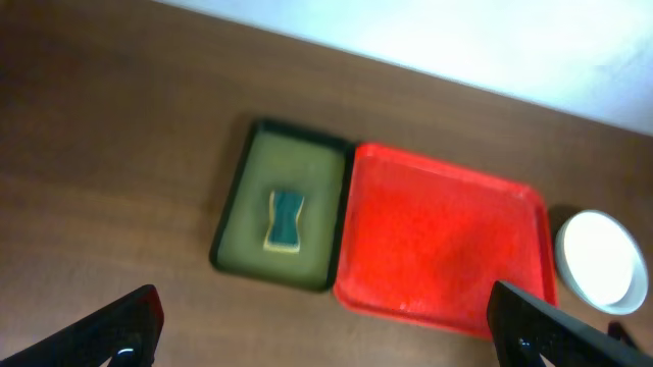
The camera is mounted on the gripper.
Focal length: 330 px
### Estimate the distance from the camera to point 421,96.
~0.734 metres.

### Is point 410,312 less than 1 metre from the camera? True or false?
True.

### Determine the distance from point 320,99 to point 46,104.
~0.462 metres.

### I want to know how far point 202,179 is from the camera.
~0.541 metres.

### what is distance of point 260,106 to the camera
~0.622 metres.

### Say the depth of point 163,144.
~0.549 metres.

